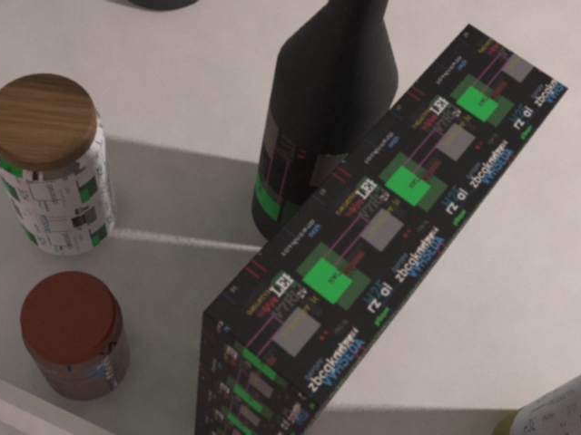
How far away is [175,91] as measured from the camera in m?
0.667

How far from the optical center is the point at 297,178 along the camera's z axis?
20.12 inches

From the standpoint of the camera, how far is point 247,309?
0.282 meters

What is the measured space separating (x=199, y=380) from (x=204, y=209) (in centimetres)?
26.8

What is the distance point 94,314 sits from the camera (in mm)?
461

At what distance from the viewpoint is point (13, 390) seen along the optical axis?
0.419 m

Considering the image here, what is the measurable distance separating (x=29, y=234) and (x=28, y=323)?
128 mm

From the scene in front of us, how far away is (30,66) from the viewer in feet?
2.164

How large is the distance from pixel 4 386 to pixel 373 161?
24.9cm

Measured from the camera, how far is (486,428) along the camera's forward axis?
22.32 inches

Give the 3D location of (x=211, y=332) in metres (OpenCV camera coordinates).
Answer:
(-0.030, 0.044, 0.290)

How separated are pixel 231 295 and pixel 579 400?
25.0 cm

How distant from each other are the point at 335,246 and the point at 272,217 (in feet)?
0.921

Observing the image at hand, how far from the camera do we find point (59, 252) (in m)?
0.573

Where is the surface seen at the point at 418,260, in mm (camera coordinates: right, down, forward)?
(50, 17, 300)

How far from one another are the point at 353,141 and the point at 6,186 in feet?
0.767

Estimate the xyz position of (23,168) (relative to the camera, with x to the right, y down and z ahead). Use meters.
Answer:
(-0.166, -0.031, 0.468)

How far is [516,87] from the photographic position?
0.346 m
